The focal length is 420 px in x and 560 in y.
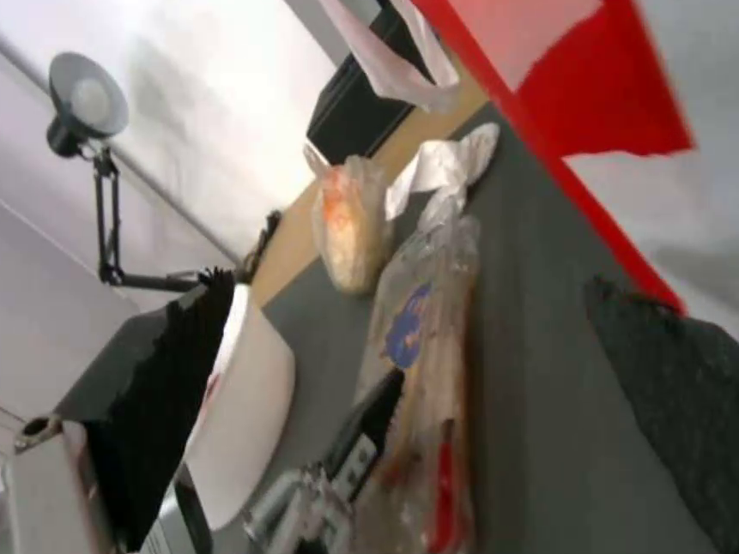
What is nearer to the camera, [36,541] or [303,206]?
[36,541]

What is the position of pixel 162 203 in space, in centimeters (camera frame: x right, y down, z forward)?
(-53.0, -14.1, 107.4)

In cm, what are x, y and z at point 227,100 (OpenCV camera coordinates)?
(-30.4, -28.2, 89.6)

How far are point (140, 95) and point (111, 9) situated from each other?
0.466 feet

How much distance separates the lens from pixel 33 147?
1.011 meters

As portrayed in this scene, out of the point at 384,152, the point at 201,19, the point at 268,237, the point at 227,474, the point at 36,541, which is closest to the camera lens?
the point at 36,541

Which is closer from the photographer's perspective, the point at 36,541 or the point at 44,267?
the point at 36,541

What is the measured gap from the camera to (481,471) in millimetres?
250

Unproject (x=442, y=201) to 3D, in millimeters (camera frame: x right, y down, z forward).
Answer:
(71, -55, 402)

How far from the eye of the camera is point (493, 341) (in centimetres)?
29.2

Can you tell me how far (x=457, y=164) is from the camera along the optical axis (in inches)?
15.00

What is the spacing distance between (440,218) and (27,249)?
1253 mm

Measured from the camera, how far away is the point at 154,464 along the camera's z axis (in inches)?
3.44

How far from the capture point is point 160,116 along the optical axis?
952 millimetres

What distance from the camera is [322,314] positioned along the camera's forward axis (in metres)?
0.547

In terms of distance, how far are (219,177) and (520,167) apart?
0.843 m

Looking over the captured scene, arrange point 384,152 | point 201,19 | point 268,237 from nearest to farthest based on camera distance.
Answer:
point 384,152, point 201,19, point 268,237

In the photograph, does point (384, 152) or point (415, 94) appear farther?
point (384, 152)

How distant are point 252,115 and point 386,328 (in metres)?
0.683

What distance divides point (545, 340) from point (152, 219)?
1096 millimetres

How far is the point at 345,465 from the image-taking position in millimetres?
231

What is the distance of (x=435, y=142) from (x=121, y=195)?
3.240ft

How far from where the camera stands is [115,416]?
77 millimetres
